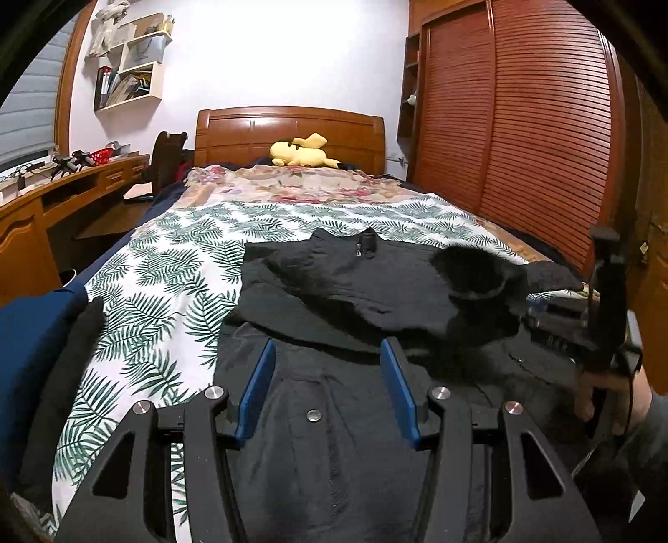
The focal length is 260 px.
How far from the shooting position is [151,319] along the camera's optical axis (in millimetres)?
322

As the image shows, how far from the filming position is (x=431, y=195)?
40.34 inches

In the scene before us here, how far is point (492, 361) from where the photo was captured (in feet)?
0.889

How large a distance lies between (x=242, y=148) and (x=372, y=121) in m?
0.980

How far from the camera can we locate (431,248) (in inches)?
22.68

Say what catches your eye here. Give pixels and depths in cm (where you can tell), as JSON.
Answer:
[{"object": "slatted wardrobe", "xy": [522, 125], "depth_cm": 70.8}, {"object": "yellow plush toy", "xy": [299, 154], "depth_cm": 147.7}, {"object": "wooden headboard", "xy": [288, 128], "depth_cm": 154.2}, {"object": "black jacket", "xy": [334, 293], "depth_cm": 39.9}, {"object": "leaf-print bedspread", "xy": [158, 272], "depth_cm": 43.7}, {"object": "wooden desk", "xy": [63, 188]}]

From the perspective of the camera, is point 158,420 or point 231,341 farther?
point 231,341

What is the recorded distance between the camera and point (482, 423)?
0.064m

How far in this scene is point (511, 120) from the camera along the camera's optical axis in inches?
29.83

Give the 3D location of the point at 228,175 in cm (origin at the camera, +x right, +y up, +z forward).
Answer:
(-57.1, 62.0, 132.1)

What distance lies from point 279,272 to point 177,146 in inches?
48.00

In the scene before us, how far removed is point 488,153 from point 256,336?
1.279 m

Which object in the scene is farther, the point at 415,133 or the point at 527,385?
the point at 415,133

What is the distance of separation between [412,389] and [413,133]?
6.055ft

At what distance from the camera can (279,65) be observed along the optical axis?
133.3 cm

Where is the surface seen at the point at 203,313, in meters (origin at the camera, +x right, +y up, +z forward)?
(-0.185, -0.046, 0.351)

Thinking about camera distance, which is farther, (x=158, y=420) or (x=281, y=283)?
(x=281, y=283)

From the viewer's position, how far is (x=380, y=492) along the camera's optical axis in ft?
0.468
